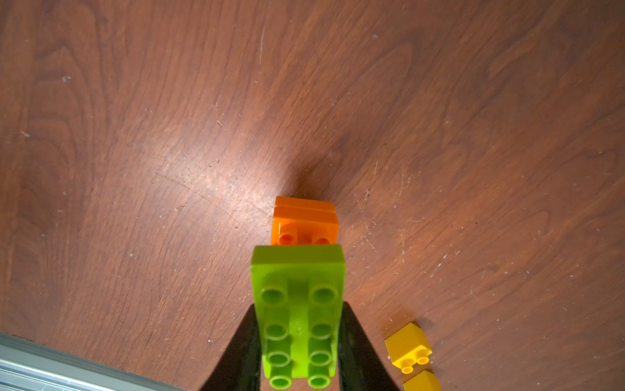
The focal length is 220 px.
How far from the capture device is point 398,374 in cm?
23.3

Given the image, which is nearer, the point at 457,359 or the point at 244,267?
the point at 244,267

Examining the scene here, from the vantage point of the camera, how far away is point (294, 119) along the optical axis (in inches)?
4.88

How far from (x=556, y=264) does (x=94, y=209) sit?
1.120 ft

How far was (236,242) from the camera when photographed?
158mm

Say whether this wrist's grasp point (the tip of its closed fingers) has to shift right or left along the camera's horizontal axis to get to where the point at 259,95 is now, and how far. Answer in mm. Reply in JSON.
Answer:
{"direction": "left", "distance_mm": 23}

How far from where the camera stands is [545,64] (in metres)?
0.116

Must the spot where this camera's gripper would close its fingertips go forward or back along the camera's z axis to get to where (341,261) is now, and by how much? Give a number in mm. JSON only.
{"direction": "back", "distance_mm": 20}

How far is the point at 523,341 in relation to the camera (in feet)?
0.699

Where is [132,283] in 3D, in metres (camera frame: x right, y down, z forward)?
(-0.134, 0.068, 0.173)

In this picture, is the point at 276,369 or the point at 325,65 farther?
the point at 325,65

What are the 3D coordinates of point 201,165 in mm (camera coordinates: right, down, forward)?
(-62, -15, 134)

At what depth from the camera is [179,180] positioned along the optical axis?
0.138m

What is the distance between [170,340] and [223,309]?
67 mm

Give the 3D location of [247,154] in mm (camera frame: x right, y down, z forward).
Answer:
(-33, -21, 132)

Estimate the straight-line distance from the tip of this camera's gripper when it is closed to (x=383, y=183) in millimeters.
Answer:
88

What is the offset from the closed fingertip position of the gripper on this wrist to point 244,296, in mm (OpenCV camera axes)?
(-48, 30, 86)

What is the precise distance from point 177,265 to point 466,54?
0.726 feet

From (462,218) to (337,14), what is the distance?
0.144 m

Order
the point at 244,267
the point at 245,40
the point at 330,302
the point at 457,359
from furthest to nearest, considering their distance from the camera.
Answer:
the point at 457,359
the point at 244,267
the point at 245,40
the point at 330,302

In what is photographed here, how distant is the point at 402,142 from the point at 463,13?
61 millimetres

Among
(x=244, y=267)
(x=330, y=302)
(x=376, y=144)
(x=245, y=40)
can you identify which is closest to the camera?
(x=330, y=302)

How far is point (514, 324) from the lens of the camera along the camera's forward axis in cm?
20.2

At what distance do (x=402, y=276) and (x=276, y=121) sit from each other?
0.478 feet

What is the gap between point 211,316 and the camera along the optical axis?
0.190m

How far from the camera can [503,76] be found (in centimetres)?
11.8

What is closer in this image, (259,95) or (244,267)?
(259,95)
